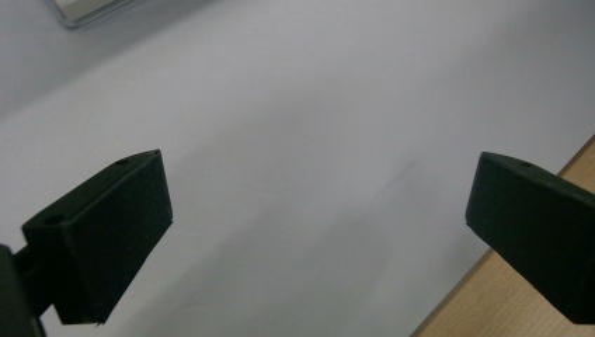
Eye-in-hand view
From where the picture was taken, the spot at pixel x=192, y=219 is about 5 inches away.
The scene depth at the spot at pixel x=197, y=54 is 7 inches.
The spot at pixel x=347, y=98 lies at a distance from the spot at pixel x=476, y=21 of about 4 inches.
Measured point to point, the spot at pixel x=197, y=54 and the spot at pixel x=515, y=79 are 7 inches apart.
The spot at pixel x=176, y=86 and the spot at pixel x=192, y=219 sit about 3 inches from each other.
In this image, the depth of the spot at pixel x=176, y=86 is roughly 7 inches.
Measured from the camera, the spot at pixel x=476, y=21 is 7 inches away.
